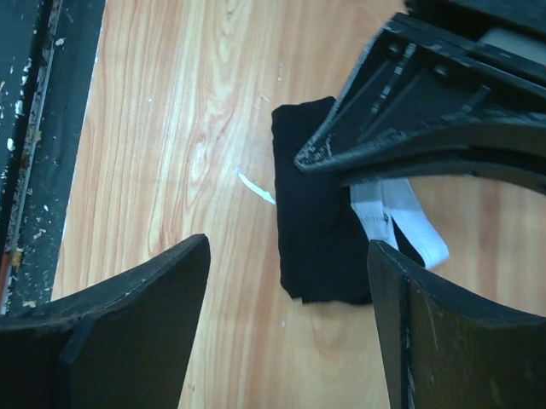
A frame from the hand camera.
Of the spot at (x=188, y=214) and the spot at (x=174, y=298), the shallower in depth is the spot at (x=174, y=298).
When the spot at (x=468, y=170) and the spot at (x=121, y=150) are compared by camera distance, the farther is the spot at (x=121, y=150).
Between the spot at (x=185, y=287) and the spot at (x=235, y=225), the distance is 10.7 cm.
